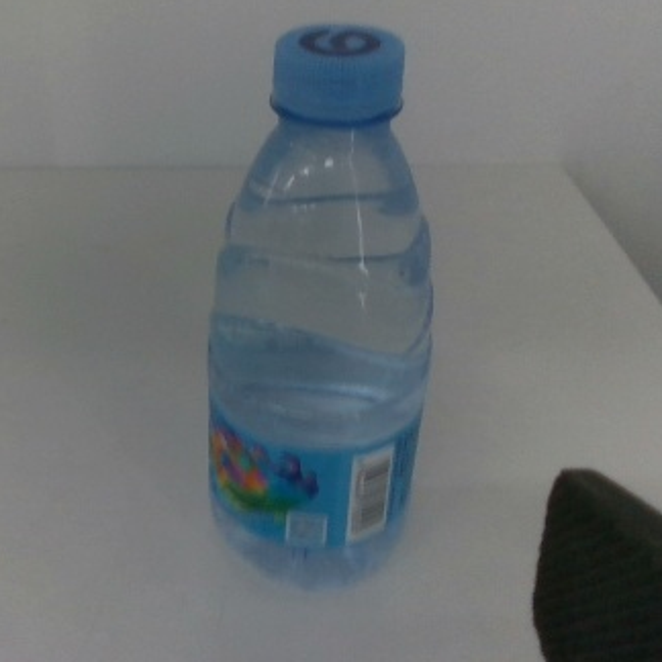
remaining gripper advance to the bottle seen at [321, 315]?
5.2 in.
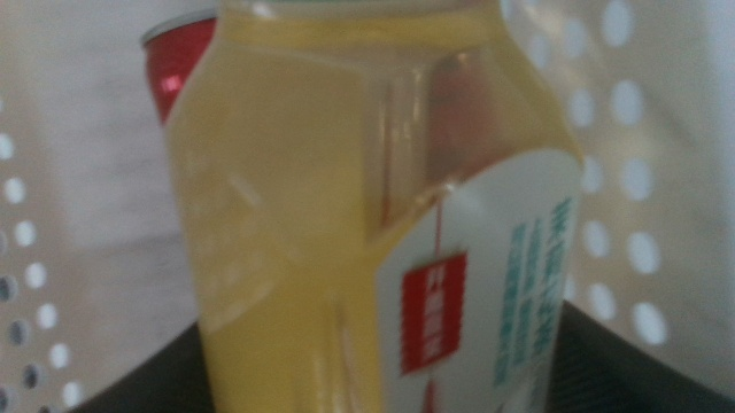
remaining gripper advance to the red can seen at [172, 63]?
4.0 in.
